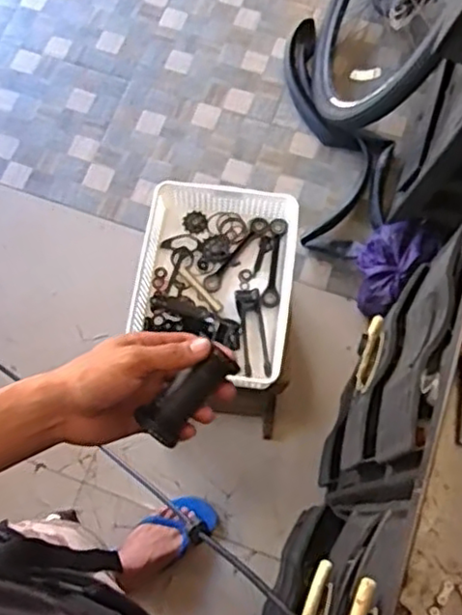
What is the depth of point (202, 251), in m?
1.072
